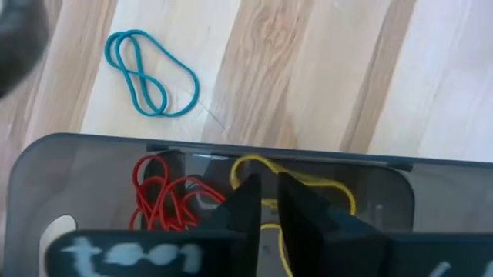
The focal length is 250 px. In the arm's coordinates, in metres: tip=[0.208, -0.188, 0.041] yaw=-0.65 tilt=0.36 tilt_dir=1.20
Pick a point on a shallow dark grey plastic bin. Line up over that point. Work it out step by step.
Shallow dark grey plastic bin: at (71, 166)
Going straight down, the gripper lands at: (272, 170)
Gap right in the picture ≈ -0.148 m
Gap up in the picture ≈ 0.000 m
Picture right, in the arm's axes = (cos(yaw), sin(yaw)) = (cos(-0.65), sin(-0.65)) = (0.796, -0.605)
Picture up, in the arm's axes = (-sin(yaw), cos(yaw)) = (0.605, 0.796)
Move = gap right × picture right + gap up × picture up = -0.148 × (0.796, -0.605) + 0.000 × (0.605, 0.796) = (-0.118, 0.090) m
Target = tip + move = (0.208, -0.188) + (-0.118, 0.090) = (0.090, -0.098) m
Length of the move = √((-0.118)² + 0.090²) = 0.148 m
Lined up already (within 0.02 m)? 0.148 ≥ 0.02, so no
